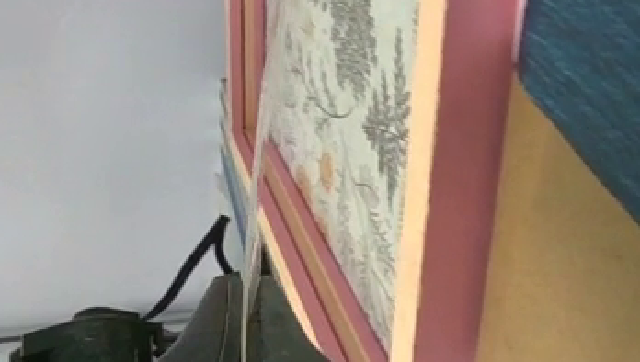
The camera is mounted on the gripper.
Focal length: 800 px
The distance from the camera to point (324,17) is 34 centimetres.
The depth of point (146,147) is 73 centimetres.
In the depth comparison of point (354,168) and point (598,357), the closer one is point (598,357).
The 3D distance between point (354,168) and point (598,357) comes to 17 centimetres.
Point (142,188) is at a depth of 76 centimetres.
